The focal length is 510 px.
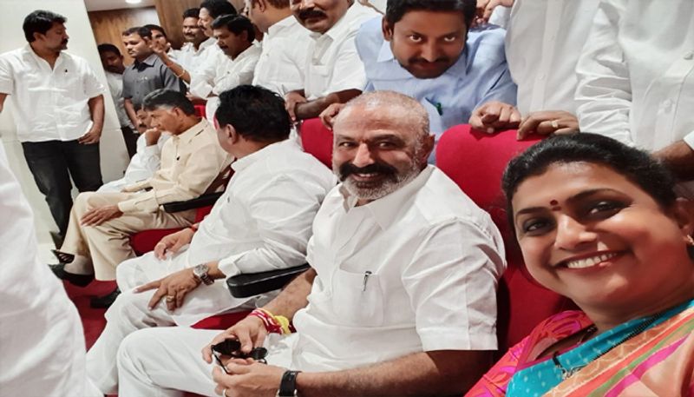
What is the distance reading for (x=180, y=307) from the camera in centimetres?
187

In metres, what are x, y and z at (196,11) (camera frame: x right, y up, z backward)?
(-1.62, 2.01, -5.50)

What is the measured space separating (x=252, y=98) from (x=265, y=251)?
0.70m

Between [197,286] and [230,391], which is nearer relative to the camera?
[230,391]

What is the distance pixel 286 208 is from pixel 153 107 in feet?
5.10

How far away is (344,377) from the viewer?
115cm

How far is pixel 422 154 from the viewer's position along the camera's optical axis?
1286mm

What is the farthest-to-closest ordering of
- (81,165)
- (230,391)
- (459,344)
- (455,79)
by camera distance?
1. (81,165)
2. (455,79)
3. (230,391)
4. (459,344)

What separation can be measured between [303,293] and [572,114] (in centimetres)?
92

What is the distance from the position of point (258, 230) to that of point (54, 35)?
10.1ft

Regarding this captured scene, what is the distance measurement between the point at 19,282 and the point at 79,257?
271 centimetres

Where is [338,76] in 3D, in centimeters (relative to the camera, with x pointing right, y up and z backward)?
(-4, 55, -232)

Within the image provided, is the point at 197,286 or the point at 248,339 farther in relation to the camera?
the point at 197,286

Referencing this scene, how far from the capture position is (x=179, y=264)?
7.18 ft

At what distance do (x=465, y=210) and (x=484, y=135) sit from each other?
226mm

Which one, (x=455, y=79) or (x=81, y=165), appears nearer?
(x=455, y=79)

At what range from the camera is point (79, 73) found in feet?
13.5

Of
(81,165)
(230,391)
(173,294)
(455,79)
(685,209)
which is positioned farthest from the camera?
(81,165)

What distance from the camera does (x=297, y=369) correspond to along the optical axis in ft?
4.37

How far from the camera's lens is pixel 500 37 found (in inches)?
62.5

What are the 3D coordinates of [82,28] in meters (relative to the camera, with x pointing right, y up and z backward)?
(-2.39, 1.54, -4.62)

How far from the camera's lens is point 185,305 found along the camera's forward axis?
1873 millimetres

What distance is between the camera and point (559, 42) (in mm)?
1366
